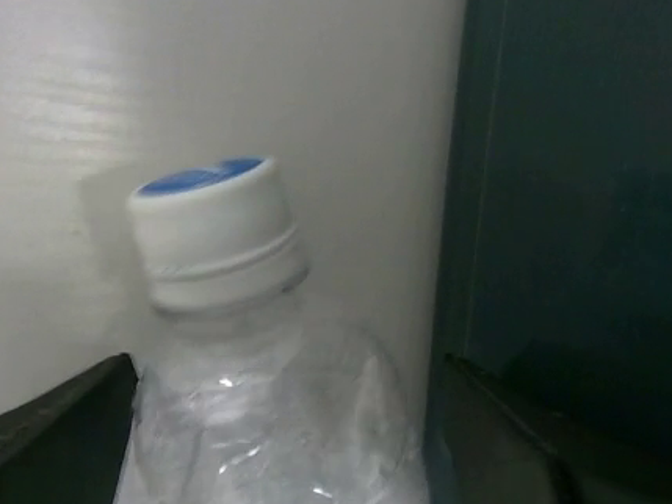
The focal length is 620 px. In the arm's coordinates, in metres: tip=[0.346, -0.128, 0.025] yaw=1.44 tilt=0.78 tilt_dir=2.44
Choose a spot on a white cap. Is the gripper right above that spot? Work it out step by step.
White cap: pixel (215, 229)
Going straight down, the gripper lands at: (276, 363)
Error right in the image ~ -0.016 m
Error up in the image ~ 0.035 m
Image right, in the arm's axes = (cos(yaw), sin(yaw)) = (cos(1.44), sin(1.44)) = (0.130, 0.991)
Image up, in the arm's axes = (-sin(yaw), cos(yaw)) = (-0.991, 0.130)
Move = error right * image right + error up * image up = -0.016 * (0.130, 0.991) + 0.035 * (-0.991, 0.130) = (-0.037, -0.011) m
Target = tip + move = (0.346, -0.128) + (-0.037, -0.011) = (0.309, -0.139) m
Length of the move = sqrt((-0.037)**2 + (-0.011)**2) = 0.039 m
Lined up (within 0.02 m)? 0.039 >= 0.02, so no
